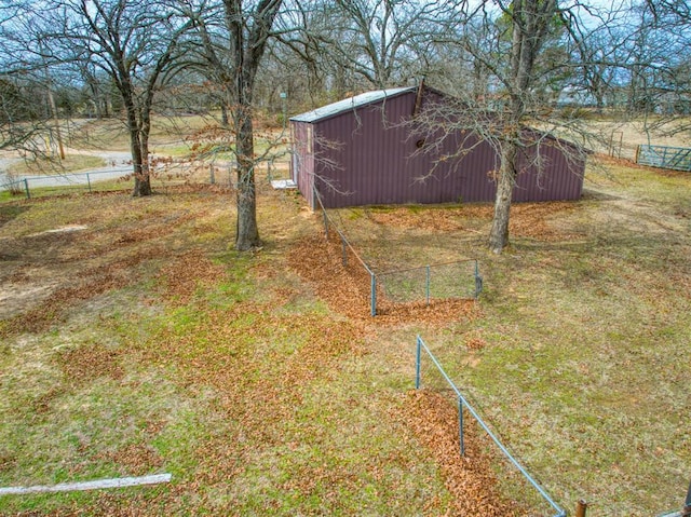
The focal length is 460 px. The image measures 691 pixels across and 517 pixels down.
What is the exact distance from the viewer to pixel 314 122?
16.8 metres

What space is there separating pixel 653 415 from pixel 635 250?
849 cm

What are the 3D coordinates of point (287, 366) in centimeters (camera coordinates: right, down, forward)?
(-102, 190, 805)

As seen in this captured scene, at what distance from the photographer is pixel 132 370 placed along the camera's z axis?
7.93 m

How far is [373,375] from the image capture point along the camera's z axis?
781cm

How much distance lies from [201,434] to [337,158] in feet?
42.5

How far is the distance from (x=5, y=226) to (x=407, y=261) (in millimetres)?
14998

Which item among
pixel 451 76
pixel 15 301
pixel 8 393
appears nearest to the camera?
pixel 8 393

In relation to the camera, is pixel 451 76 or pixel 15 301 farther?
pixel 451 76

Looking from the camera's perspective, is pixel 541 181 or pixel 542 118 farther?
pixel 541 181

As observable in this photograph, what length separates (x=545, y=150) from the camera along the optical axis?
63.4 ft

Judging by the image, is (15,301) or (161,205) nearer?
(15,301)

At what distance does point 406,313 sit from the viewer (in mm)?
9969

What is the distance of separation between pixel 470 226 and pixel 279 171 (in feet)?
50.8

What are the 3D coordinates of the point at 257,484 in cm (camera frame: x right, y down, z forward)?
(-107, 274, 555)

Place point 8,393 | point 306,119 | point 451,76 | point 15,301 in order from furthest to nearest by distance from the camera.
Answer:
1. point 306,119
2. point 451,76
3. point 15,301
4. point 8,393

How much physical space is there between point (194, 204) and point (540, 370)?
647 inches

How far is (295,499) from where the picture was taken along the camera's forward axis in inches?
210

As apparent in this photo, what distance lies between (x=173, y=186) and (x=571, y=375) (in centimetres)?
2176

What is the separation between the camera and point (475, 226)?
16.3 m

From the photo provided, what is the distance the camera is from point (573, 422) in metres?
6.57

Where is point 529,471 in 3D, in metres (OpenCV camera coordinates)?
(2.30, 2.66, 5.73)

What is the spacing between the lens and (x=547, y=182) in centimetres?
1972
